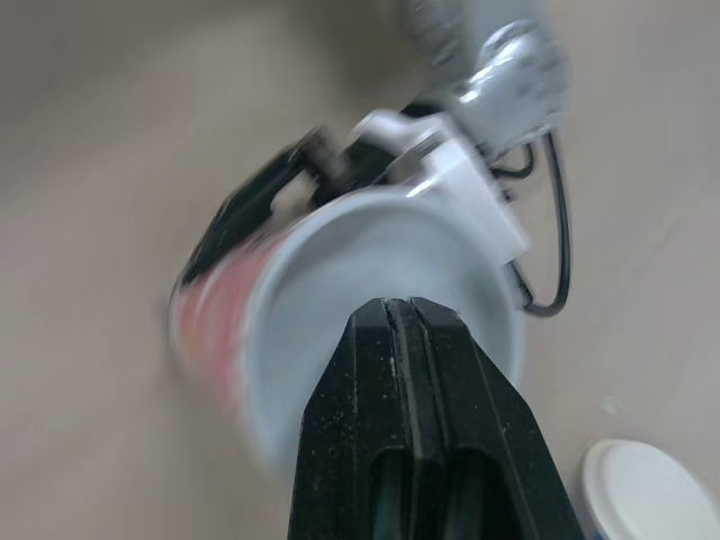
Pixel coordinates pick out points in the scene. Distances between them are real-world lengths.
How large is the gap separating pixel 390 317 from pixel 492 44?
0.161m

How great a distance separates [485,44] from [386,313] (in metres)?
0.158

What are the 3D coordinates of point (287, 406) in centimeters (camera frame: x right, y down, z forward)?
(-1.5, 2.8, 9.2)

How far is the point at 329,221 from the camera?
9.3 centimetres

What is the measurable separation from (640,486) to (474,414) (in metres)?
0.354

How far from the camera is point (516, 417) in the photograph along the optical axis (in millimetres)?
63

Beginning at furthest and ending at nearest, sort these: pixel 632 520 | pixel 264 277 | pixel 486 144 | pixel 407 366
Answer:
1. pixel 632 520
2. pixel 486 144
3. pixel 264 277
4. pixel 407 366

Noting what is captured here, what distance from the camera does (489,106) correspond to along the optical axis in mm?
192

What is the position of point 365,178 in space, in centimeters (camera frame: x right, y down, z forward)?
(0.2, -3.6, 17.2)

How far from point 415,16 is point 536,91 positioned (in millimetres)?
65

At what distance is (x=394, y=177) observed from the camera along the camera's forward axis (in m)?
0.162

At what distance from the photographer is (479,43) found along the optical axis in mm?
188

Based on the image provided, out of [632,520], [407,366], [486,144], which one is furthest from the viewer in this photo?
[632,520]

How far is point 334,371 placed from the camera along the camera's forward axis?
6.9cm

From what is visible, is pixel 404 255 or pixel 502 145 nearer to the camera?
pixel 404 255

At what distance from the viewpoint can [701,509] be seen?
32.6 centimetres

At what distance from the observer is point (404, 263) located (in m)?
0.113

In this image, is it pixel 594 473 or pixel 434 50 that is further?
pixel 594 473

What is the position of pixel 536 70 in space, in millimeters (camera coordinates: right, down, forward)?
(79, -90, 197)

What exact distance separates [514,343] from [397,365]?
5.6cm

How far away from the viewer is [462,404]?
6.2 cm

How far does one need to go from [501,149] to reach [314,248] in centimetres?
13.8

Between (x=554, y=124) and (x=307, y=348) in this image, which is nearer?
(x=307, y=348)
